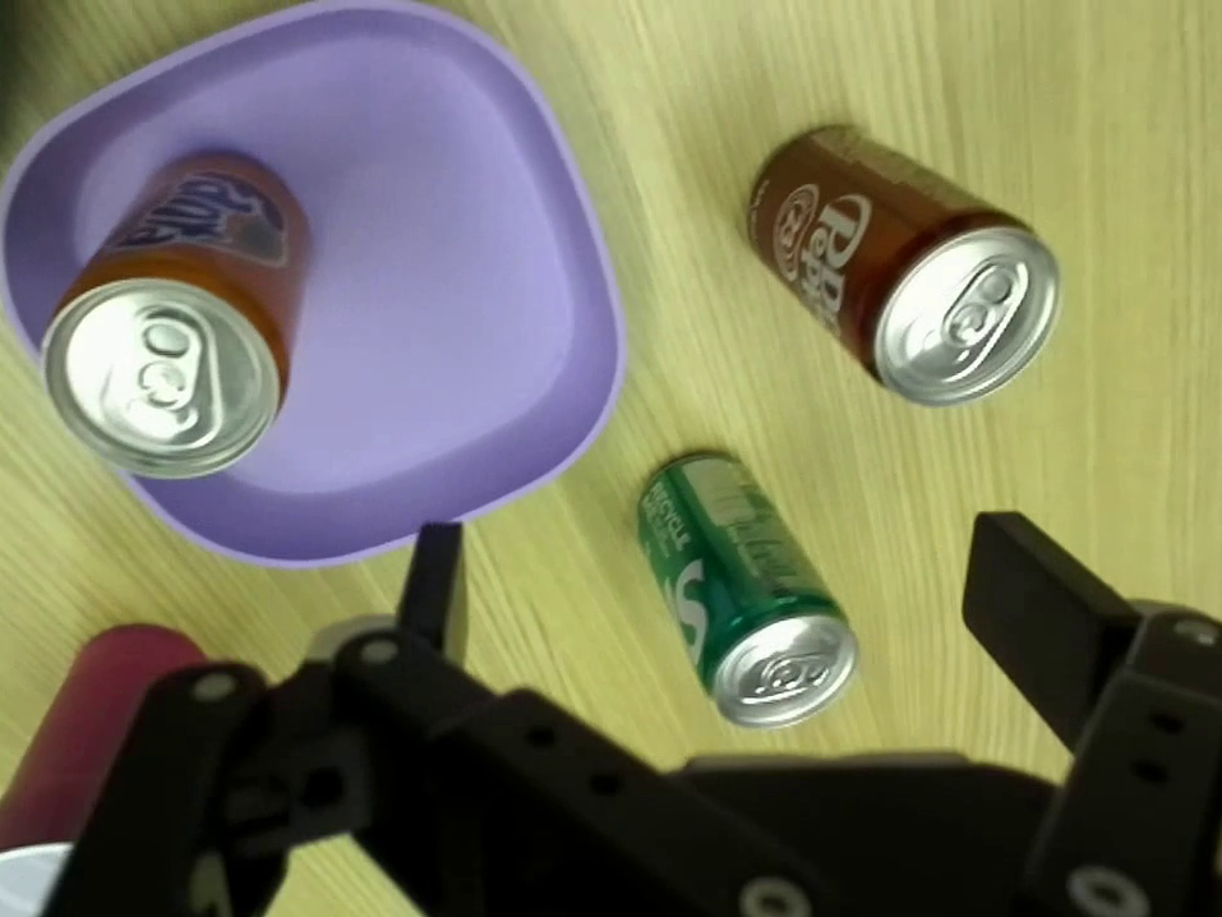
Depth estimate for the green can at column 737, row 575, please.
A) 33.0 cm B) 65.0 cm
A
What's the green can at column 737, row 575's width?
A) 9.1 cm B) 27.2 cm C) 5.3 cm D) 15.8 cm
C
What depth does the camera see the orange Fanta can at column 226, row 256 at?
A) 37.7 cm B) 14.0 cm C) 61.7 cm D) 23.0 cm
D
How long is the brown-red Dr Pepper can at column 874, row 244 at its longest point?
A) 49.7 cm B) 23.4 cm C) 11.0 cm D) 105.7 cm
C
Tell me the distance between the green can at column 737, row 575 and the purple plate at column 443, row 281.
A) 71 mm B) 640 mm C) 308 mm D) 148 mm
D
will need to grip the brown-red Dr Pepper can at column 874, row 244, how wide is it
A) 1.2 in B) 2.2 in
B
